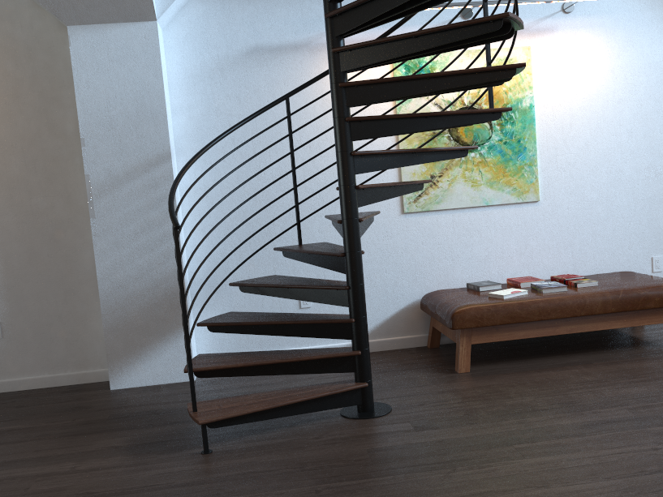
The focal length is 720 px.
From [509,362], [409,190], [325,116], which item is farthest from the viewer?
[325,116]

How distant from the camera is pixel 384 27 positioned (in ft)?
17.9

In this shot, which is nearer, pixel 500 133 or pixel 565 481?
pixel 565 481

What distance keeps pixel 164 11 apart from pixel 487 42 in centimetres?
238

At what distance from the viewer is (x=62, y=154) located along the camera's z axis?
17.3ft

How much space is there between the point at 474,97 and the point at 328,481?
11.2 ft

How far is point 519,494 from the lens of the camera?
9.47 feet

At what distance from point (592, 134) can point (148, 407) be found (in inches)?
154

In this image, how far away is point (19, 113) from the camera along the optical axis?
5225mm

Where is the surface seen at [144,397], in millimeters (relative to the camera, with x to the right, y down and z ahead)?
(-1259, 1008, 4848)

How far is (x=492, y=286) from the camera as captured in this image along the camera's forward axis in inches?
209

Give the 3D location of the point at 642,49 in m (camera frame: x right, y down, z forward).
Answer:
(2.45, -1.57, 5.69)

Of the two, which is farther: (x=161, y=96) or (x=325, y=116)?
(x=325, y=116)

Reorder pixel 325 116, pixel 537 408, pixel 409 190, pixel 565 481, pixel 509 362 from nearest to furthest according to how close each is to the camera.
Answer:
pixel 565 481, pixel 537 408, pixel 409 190, pixel 509 362, pixel 325 116

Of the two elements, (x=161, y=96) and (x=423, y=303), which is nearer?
(x=161, y=96)

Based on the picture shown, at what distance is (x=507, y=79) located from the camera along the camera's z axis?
395cm

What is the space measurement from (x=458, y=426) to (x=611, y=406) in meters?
0.85

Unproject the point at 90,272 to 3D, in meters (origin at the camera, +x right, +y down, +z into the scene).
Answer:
(-1.79, 0.18, 5.35)

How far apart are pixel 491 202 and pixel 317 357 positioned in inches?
90.8

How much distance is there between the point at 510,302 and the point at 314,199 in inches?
65.7

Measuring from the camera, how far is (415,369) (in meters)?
4.98

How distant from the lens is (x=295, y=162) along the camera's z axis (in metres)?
5.46

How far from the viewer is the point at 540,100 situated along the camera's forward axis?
222 inches
